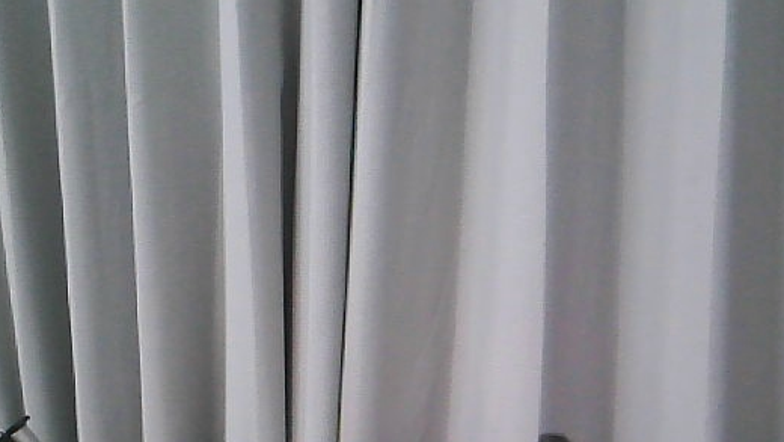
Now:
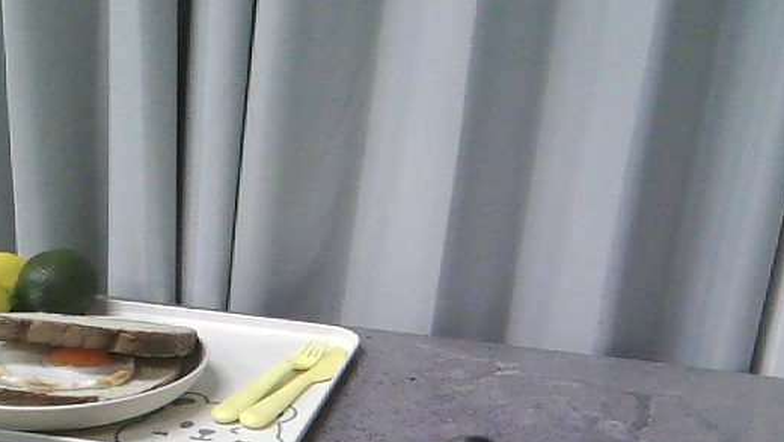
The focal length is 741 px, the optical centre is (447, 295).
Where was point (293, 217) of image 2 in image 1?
[391, 417]
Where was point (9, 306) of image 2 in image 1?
out of view
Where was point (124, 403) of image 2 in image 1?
out of view
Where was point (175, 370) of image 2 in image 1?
out of view
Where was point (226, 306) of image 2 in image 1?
out of view
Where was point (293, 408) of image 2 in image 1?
out of view
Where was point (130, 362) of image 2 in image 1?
out of view
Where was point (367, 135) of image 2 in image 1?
[455, 333]
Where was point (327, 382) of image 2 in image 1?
out of view
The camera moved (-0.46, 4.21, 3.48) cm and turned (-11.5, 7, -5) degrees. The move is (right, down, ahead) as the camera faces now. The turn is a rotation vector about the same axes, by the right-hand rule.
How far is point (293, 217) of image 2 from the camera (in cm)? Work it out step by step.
Same point in image 1: (391, 417)
Lens distortion: small
Corrected for the turn = (391, 417) rotated by (11.5, -7, 5) degrees = (296, 259)
Disparity in y = 259 − 217 = 42 px
Pixels from centre = 259 − 295 = -36 px
Depth = (focal length × move down − pixels from centre × move ahead) ÷ disparity = (741 × 4.21 − (-36) × 3.48) ÷ 42 = (3119.61 − (-125.28)) ÷ 42 = 3244.89 ÷ 42 = 77.3 cm
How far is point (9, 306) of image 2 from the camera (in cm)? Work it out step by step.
Same point in image 1: out of view, so can't triangulate
Depth ≈ 66.4 cm
